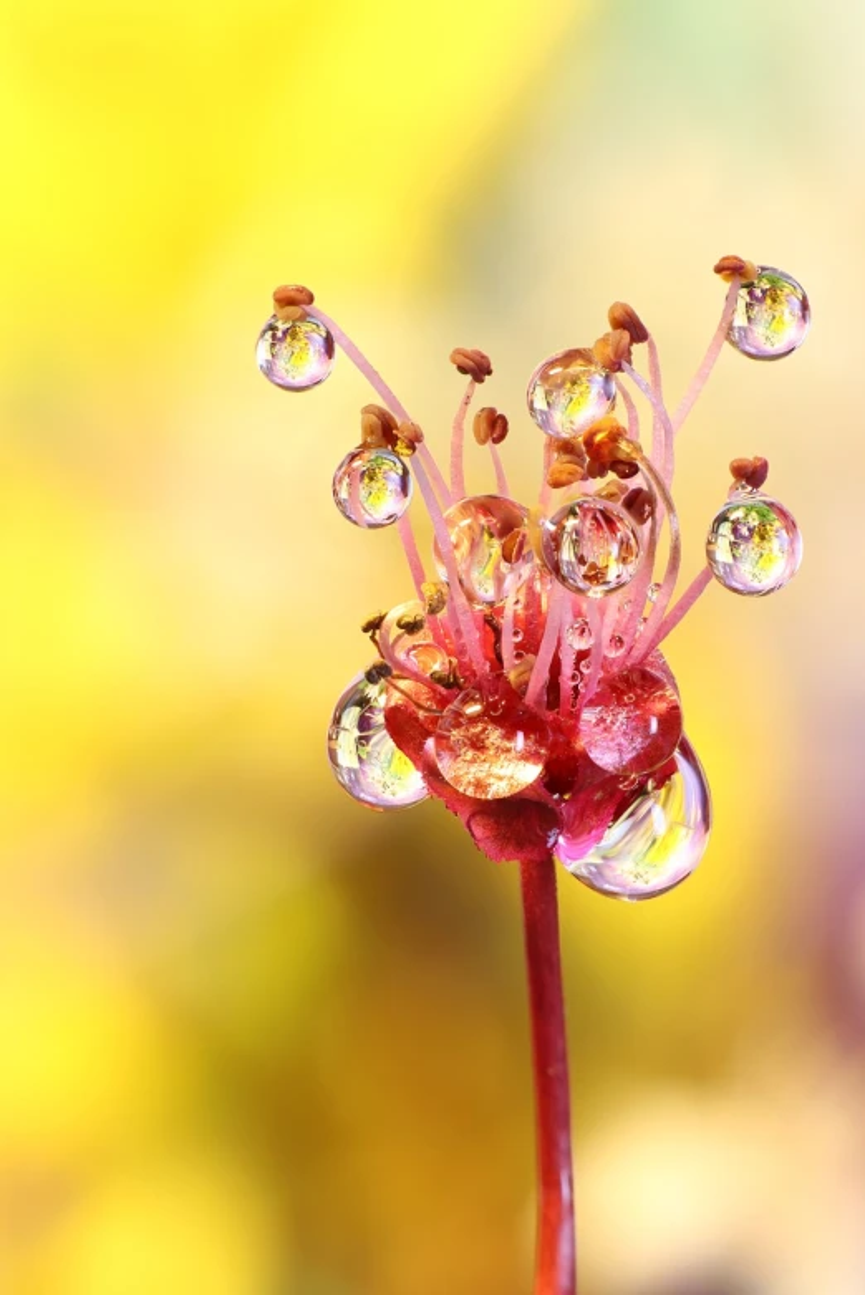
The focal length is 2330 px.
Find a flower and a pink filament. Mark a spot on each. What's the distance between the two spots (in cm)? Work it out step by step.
Flower: pixel (547, 595), depth ~ 5.0 cm
Pink filament: pixel (708, 356), depth ~ 5.1 cm
Difference in the image plane ~ 0.6 cm
Depth difference = 5.1 - 5.0 = 0.1 cm
Straight-line distance = sqrt(difference in the image plane**2 + depth difference**2) = sqrt(0.6**2 + 0.1**2) = 0.6 cm
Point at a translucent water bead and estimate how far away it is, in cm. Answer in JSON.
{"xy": [648, 837], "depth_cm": 4.9}
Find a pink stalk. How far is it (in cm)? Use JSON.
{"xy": [425, 489], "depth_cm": 5.0}
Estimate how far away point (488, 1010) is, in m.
0.067
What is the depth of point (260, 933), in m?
0.067
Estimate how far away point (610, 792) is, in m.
0.049
